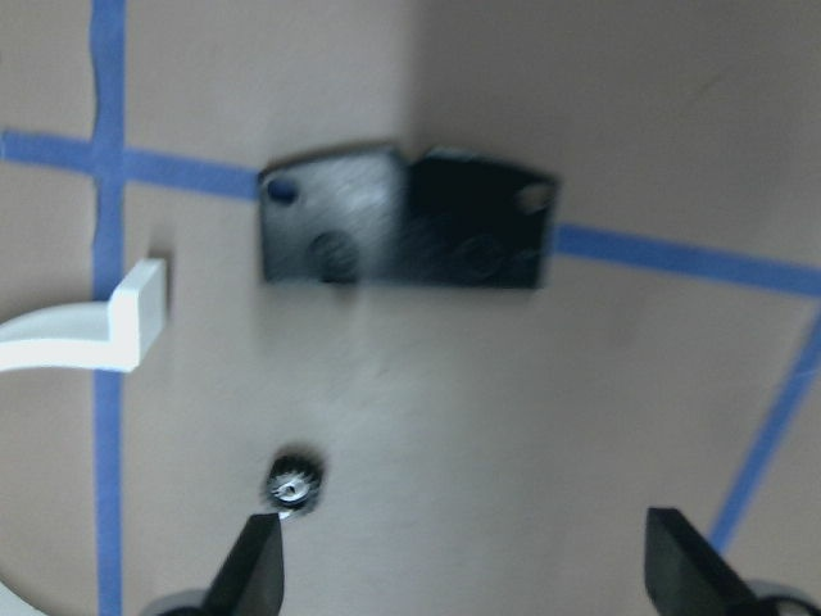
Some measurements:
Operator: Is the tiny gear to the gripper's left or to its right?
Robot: Left
